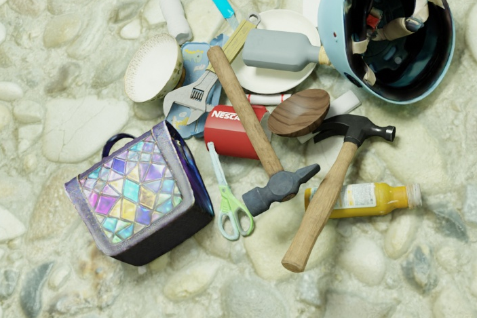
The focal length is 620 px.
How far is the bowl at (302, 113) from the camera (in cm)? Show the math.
Edge pixels: (273, 133), (329, 94)
Actual size across the line of sight: about 11.7 cm
Size in the image = sqrt((329 - 273)^2 + (133 - 94)^2) = 68 px
Distance from the camera = focal length * actual size / size in the image = 620 * 11.7 / 68 = 106.7 cm
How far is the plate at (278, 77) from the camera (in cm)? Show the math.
Edge pixels: (231, 63), (315, 64)
Actual size across the line of sight: about 16.1 cm
Size in the image = sqrt((315 - 231)^2 + (64 - 63)^2) = 84 px
Distance from the camera = focal length * actual size / size in the image = 620 * 16.1 / 84 = 118.8 cm
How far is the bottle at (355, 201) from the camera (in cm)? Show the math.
Edge pixels: (304, 204), (421, 195)
Actual size across the line of sight: about 19.0 cm
Size in the image = sqrt((421 - 304)^2 + (204 - 195)^2) = 117 px
Distance from the camera = focal length * actual size / size in the image = 620 * 19.0 / 117 = 100.7 cm
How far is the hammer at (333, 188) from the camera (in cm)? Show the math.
Edge pixels: (386, 126), (287, 270)
Actual size across the line of sight: about 27.9 cm
Size in the image = sqrt((386 - 287)^2 + (270 - 126)^2) = 175 px
Distance from the camera = focal length * actual size / size in the image = 620 * 27.9 / 175 = 98.8 cm
